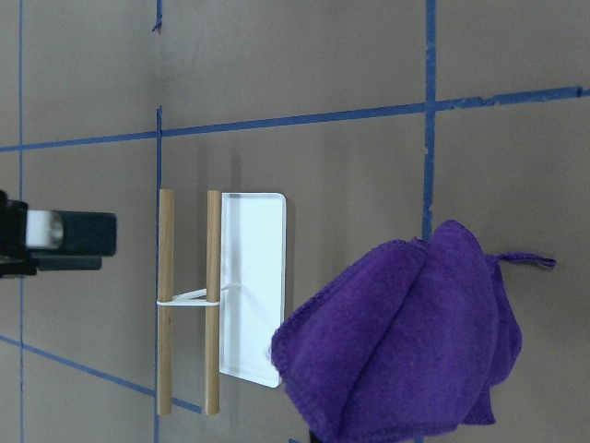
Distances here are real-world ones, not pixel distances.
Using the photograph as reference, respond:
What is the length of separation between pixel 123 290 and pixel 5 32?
24.57 inches

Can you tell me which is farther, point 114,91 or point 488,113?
point 114,91

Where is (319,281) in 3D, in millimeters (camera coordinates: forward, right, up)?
(508, 28, -74)

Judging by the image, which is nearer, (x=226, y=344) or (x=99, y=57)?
(x=226, y=344)

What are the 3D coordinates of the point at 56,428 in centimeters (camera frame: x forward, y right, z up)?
(81.2, -45.8, -39.9)

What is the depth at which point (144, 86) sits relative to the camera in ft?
2.168

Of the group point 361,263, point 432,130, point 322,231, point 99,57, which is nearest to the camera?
point 361,263

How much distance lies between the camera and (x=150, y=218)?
0.662 metres

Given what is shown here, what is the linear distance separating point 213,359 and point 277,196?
0.204 meters

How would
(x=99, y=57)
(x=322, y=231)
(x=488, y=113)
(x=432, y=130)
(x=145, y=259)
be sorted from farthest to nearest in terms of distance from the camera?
(x=99, y=57)
(x=145, y=259)
(x=322, y=231)
(x=432, y=130)
(x=488, y=113)

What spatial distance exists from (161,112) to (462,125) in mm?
433

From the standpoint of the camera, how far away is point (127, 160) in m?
0.685

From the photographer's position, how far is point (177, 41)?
62.2cm

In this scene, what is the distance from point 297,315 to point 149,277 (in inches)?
19.56

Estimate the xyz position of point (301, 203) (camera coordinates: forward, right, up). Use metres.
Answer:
(0.518, 0.007, 0.020)

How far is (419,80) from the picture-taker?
0.440 meters

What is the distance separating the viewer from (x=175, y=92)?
625 mm

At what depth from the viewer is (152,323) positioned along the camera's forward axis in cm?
66.5

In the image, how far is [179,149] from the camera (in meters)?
0.625

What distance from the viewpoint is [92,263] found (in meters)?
0.302

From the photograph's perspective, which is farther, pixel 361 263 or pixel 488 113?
pixel 488 113

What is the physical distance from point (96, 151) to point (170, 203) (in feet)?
1.176

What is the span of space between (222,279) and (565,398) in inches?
15.96
